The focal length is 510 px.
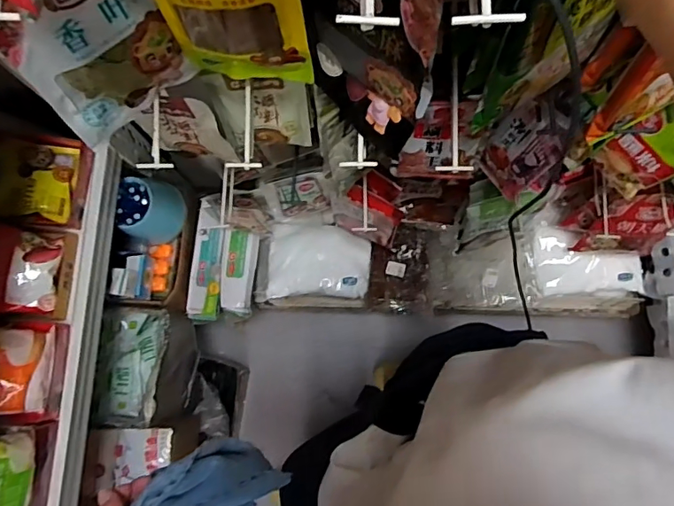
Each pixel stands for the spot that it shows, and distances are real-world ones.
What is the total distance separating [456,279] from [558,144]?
0.56 meters

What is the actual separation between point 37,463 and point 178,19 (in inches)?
26.96

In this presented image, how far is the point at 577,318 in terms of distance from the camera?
121.9 centimetres

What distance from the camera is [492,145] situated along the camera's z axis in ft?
2.33

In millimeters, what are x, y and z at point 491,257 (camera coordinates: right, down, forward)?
(332, 10, 1074)

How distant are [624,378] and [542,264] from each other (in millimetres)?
937

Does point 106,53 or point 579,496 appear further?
point 106,53

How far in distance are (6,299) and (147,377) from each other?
0.34 metres

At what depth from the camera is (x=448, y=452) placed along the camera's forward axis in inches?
10.84

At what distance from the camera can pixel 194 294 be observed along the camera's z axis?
1.11 meters

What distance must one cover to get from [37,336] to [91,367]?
0.11m

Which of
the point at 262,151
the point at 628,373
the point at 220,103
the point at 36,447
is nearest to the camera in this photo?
the point at 628,373

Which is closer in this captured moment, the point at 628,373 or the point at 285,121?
the point at 628,373

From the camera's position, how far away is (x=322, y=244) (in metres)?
1.16

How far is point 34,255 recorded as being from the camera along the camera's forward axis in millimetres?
847

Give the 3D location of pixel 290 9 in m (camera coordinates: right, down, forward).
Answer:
(-0.041, -0.218, 0.457)

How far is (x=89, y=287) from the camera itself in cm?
90.0

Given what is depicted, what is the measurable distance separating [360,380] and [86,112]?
3.309ft

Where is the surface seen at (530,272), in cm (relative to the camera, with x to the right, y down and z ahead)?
(44.0, 4.5, 114.1)

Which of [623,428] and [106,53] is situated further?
[106,53]

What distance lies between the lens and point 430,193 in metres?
1.00

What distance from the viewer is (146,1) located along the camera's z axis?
487 mm

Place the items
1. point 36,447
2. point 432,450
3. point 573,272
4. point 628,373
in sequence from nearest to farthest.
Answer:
point 628,373 → point 432,450 → point 36,447 → point 573,272
